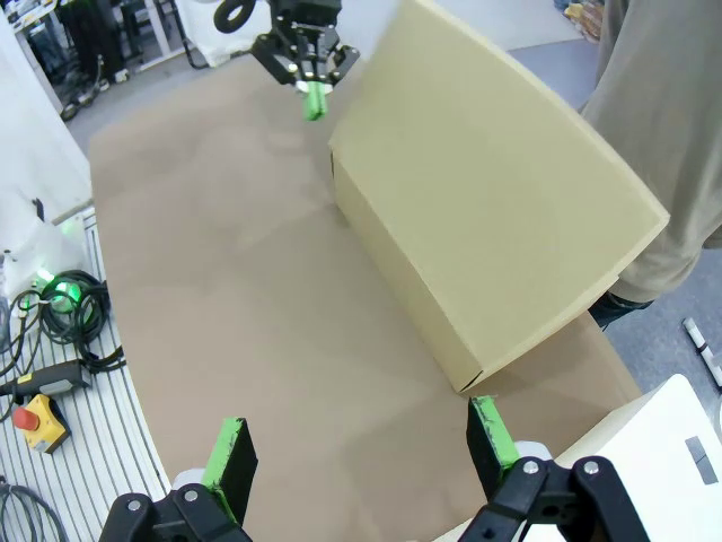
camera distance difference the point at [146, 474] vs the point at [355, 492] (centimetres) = 8.9
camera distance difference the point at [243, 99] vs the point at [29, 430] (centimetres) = 27.2
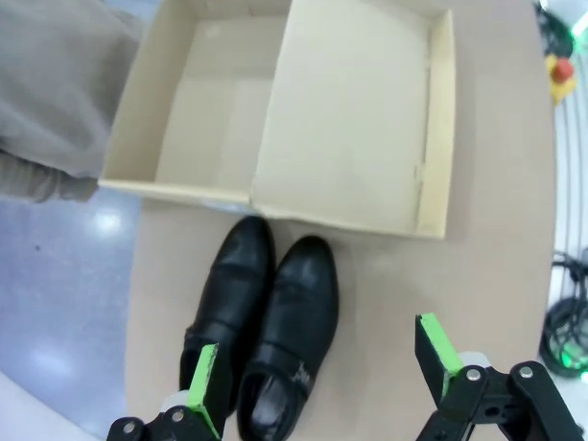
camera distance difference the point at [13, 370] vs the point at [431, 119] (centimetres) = 120.4
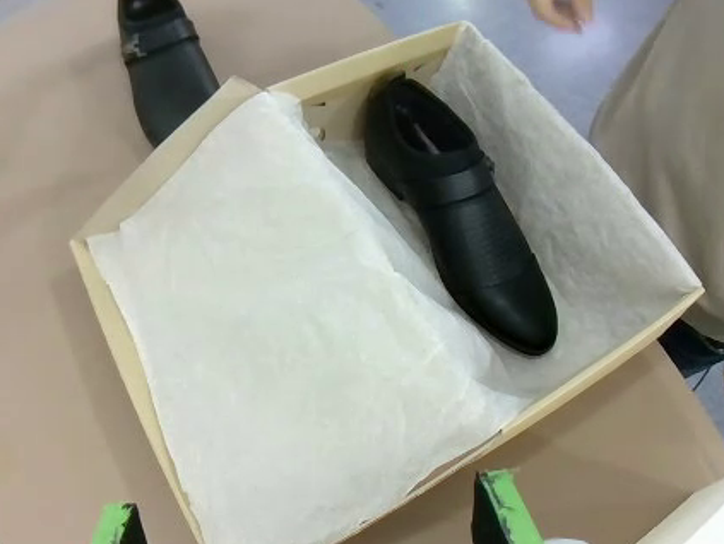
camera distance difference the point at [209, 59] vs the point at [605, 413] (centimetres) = 21.3
